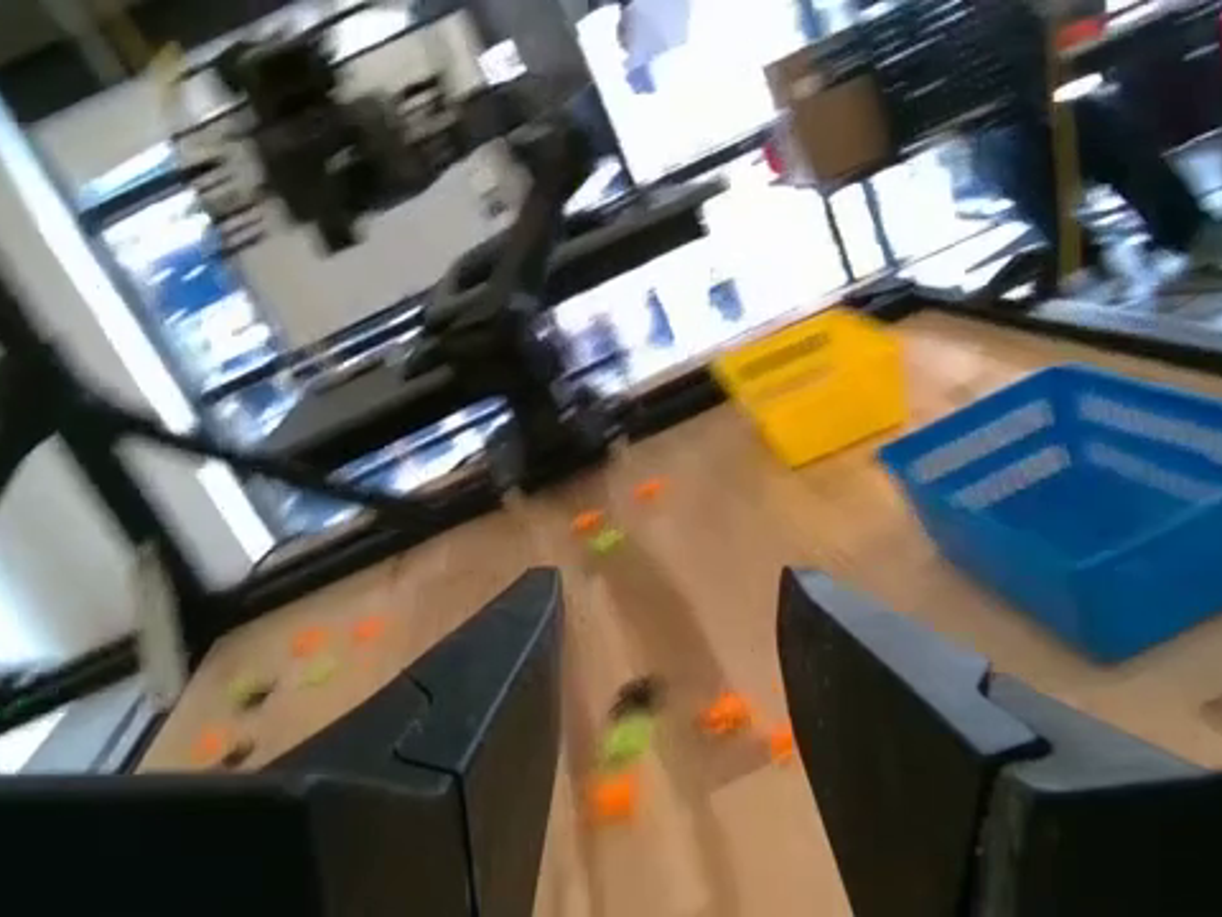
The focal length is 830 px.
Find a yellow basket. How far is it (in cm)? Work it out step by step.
Position in the image: (818, 406)
Edge pixels: (750, 414), (900, 352)
Span in the image = sqrt((900 - 750)^2 + (414 - 352)^2) = 162 px
Actual span: about 10.6 cm
Distance from the camera = focal length * actual span / span in the image = 830 * 10.6 / 162 = 54.3 cm
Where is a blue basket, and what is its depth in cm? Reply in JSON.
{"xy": [1111, 492], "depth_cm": 40.1}
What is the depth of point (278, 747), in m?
0.529
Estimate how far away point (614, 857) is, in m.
0.330
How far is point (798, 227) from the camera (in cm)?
306.1
